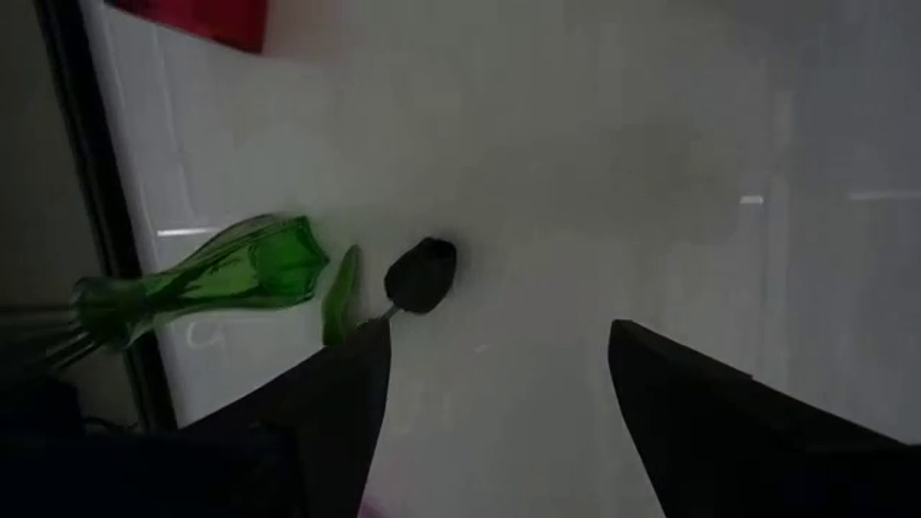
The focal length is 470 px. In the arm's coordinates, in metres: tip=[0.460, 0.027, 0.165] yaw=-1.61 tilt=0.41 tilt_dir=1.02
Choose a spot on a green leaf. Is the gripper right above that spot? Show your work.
Green leaf: at (341, 295)
Where the gripper would land: (584, 256)
Gap right in the picture ~ -0.149 m
Gap up in the picture ~ -0.030 m
Picture right, in the arm's axes = (cos(yaw), sin(yaw)) = (cos(-1.61), sin(-1.61)) = (-0.039, -0.999)
Picture up, in the arm's axes = (-sin(yaw), cos(yaw)) = (0.999, -0.039)
Move = gap right * picture right + gap up * picture up = -0.149 * (-0.039, -0.999) + (-0.030) * (0.999, -0.039) = (-0.024, 0.150) m
Goal = tip + move = (0.460, 0.027) + (-0.024, 0.150) = (0.436, 0.177) m
Length of the move = sqrt((-0.024)**2 + 0.150**2) = 0.152 m
Lined up (within 0.02 m)? 0.152 >= 0.02, so no
